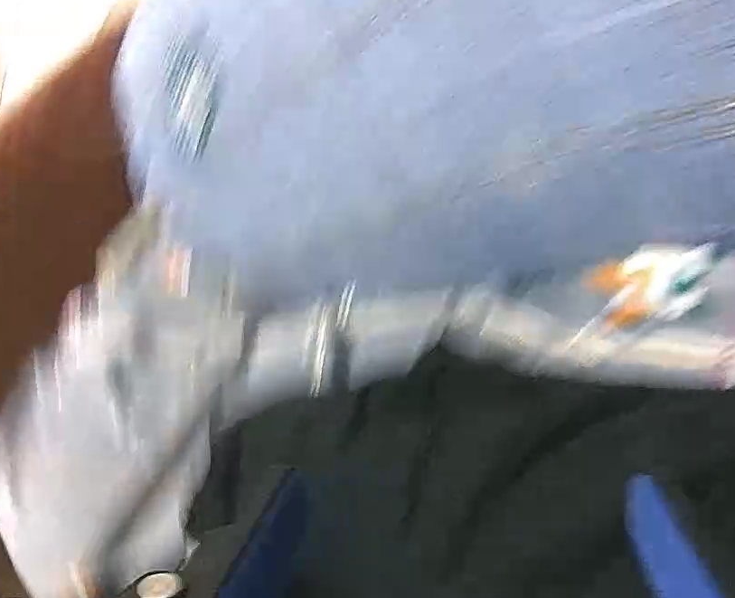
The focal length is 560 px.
distance camera to the point at column 307, row 296 = 67.2 centimetres.
distance camera to the point at column 313, row 310 = 63.9 centimetres.
distance camera to the point at column 713, row 255 = 31.9 centimetres.
distance camera to the point at column 679, row 464 = 22.1 centimetres.
distance camera to the point at column 29, row 413 = 68.5 centimetres.
distance camera to the point at column 624, row 303 = 34.1 centimetres.
distance camera to the point at column 249, row 539 = 9.0 centimetres.
